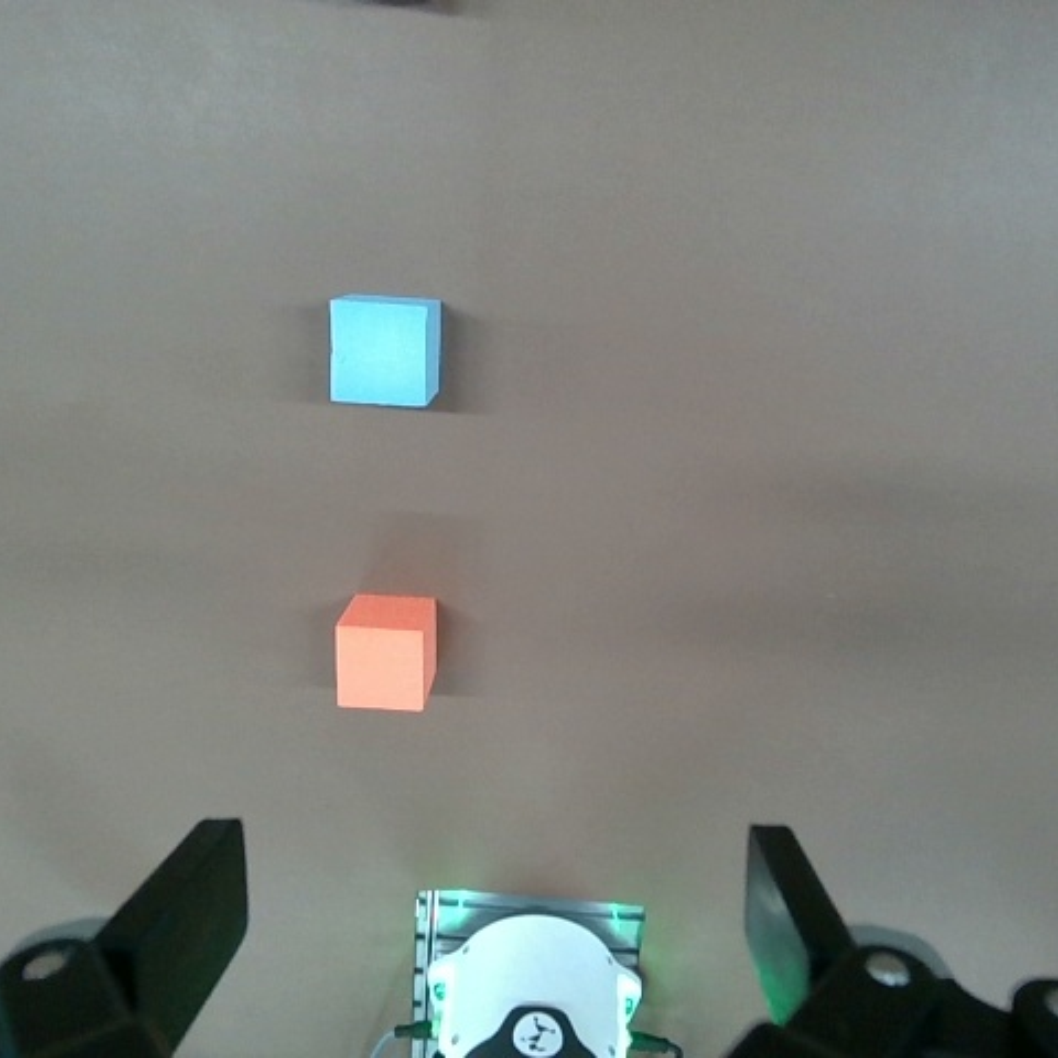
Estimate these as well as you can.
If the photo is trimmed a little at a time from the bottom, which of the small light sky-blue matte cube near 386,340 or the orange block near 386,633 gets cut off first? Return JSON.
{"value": "the orange block"}
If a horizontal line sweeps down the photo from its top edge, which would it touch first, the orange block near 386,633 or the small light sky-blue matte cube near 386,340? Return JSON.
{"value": "the small light sky-blue matte cube"}
